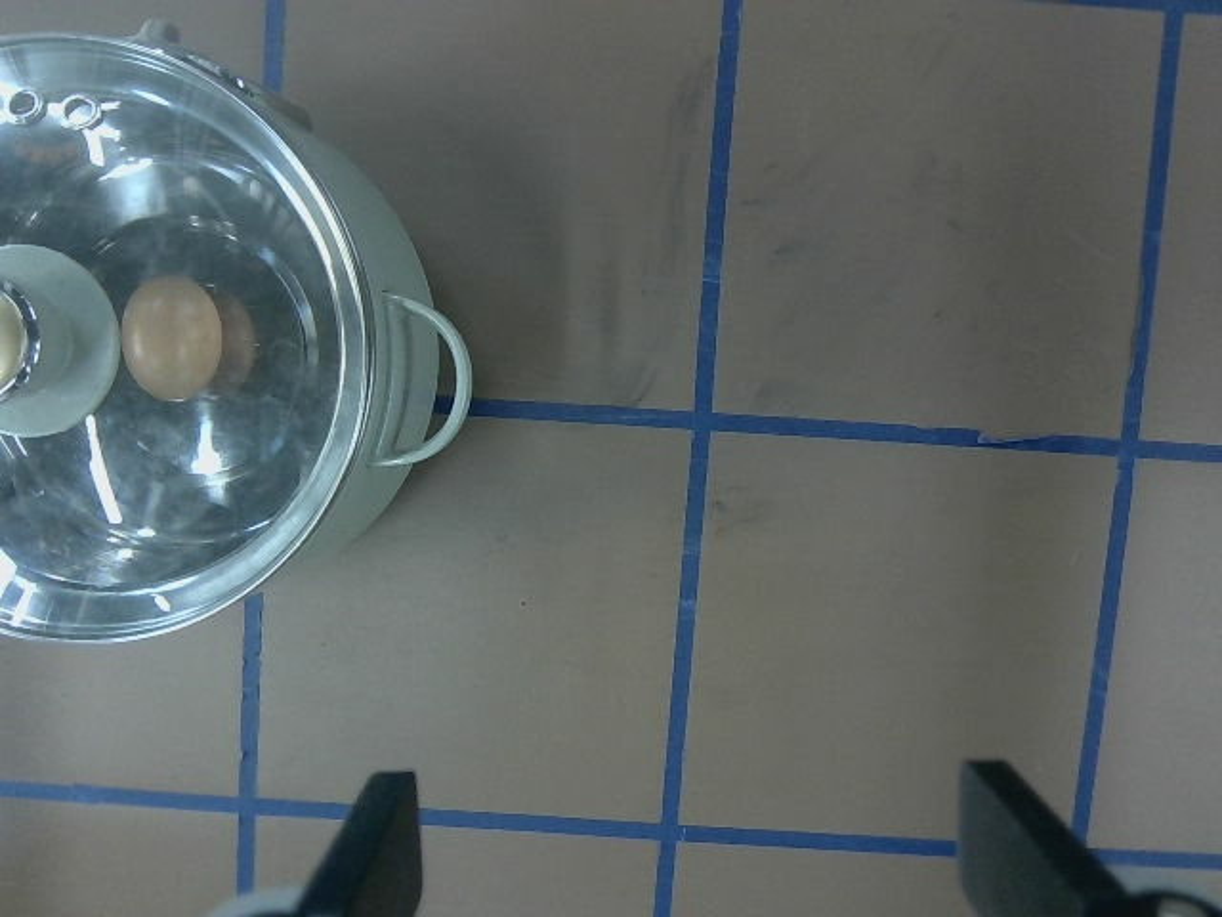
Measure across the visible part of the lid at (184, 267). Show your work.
Physical size ≈ 22.9 cm
Endpoints: (184, 52), (184, 623)
Size in the image = 623 − 52 = 571 px
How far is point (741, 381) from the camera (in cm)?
48.2
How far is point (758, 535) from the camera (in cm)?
49.1
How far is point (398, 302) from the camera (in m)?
0.360
